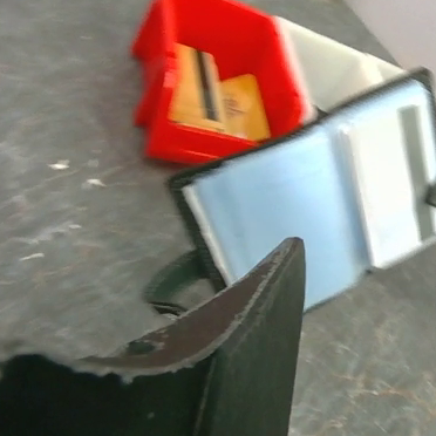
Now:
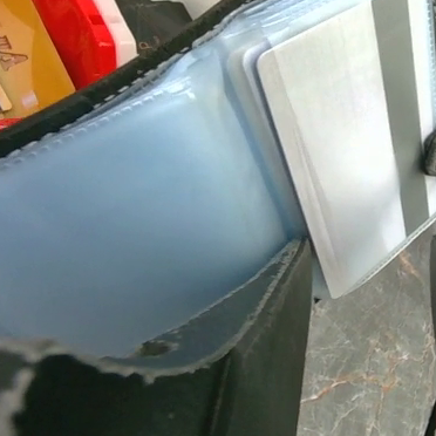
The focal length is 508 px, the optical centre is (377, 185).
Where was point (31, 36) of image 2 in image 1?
[250, 103]
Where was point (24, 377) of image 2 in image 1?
on the gripper
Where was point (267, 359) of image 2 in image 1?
on the gripper
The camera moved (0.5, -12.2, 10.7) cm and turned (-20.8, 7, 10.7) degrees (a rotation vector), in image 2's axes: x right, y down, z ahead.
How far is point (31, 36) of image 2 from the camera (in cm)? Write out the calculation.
Same point in image 1: (250, 103)
Lens distortion: too large to triangulate
Depth by eye: about 30.0 cm
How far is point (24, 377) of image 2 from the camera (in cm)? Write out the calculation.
Same point in image 1: it moves with the camera, so can't triangulate
Depth by eye: about 3.2 cm
